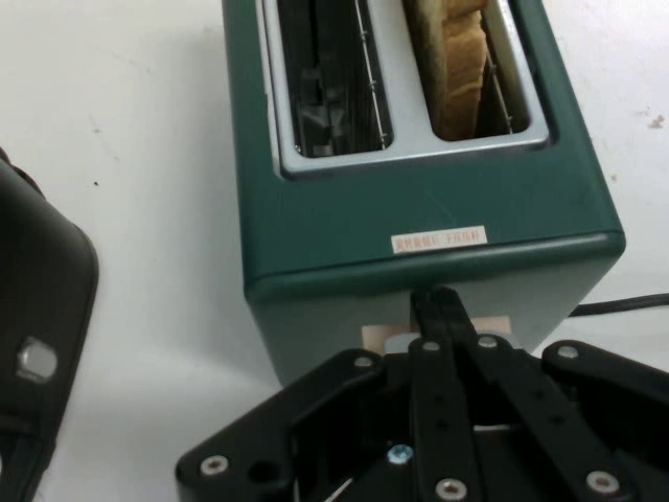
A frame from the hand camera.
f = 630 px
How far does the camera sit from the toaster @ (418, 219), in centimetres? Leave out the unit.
20.3
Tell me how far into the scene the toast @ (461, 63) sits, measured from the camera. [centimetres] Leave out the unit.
22.6
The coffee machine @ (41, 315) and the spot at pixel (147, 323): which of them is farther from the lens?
spot at pixel (147, 323)
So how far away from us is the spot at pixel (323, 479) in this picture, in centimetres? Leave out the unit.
13.2
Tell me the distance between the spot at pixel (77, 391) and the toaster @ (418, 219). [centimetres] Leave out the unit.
23.3
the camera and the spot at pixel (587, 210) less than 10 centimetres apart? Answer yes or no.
no
